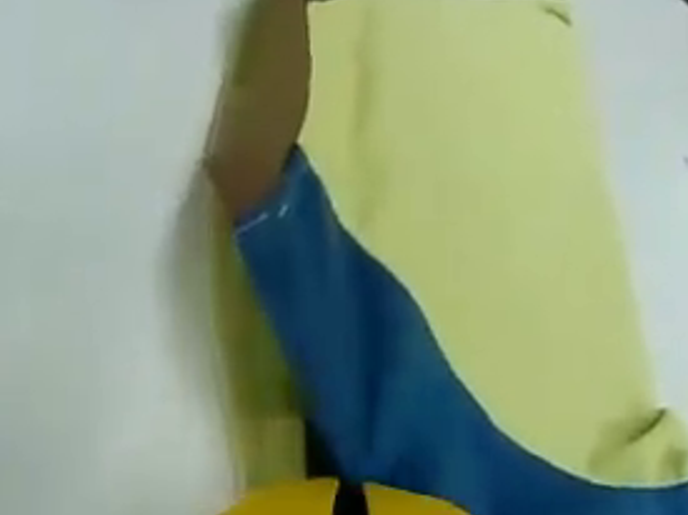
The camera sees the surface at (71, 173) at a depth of 16.5 centimeters.
